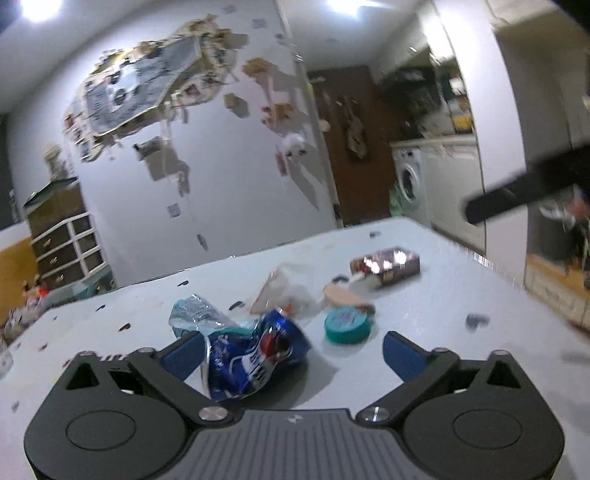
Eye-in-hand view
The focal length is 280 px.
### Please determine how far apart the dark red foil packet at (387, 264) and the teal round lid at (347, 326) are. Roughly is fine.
about 5 inches

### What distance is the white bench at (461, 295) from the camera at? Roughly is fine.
about 11 inches

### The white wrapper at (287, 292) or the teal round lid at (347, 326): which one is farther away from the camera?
the white wrapper

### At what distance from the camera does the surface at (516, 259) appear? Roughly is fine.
about 49 inches

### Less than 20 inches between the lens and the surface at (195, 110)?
no

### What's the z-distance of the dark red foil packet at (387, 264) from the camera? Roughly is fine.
about 14 inches

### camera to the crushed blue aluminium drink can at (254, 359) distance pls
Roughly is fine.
about 9 inches

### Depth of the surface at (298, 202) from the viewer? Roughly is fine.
about 44 inches

